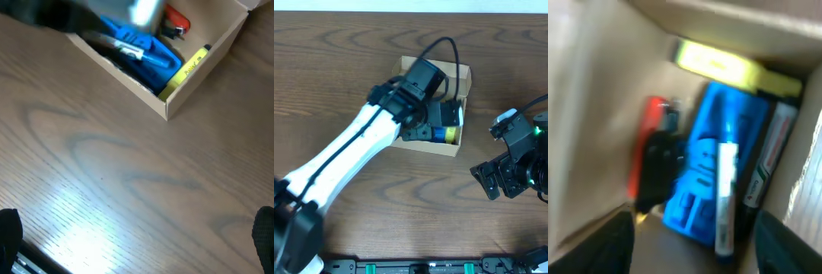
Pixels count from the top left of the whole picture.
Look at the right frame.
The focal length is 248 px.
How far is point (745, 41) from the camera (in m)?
0.166
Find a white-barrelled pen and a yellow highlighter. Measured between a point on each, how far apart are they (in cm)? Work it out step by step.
White-barrelled pen: pixel (726, 193), depth ≈ 20.1 cm
Yellow highlighter: pixel (729, 65), depth ≈ 21.2 cm
Offset in the image plane ≈ 10.8 cm
Depth offset = 21.2 - 20.1 = 1.1 cm
Distance = √(offset in the image plane² + depth offset²) = √(10.8² + 1.1²) = 10.9 cm
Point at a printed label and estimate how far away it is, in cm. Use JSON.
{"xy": [770, 155], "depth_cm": 19.8}
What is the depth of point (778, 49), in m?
0.158
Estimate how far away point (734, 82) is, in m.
0.213
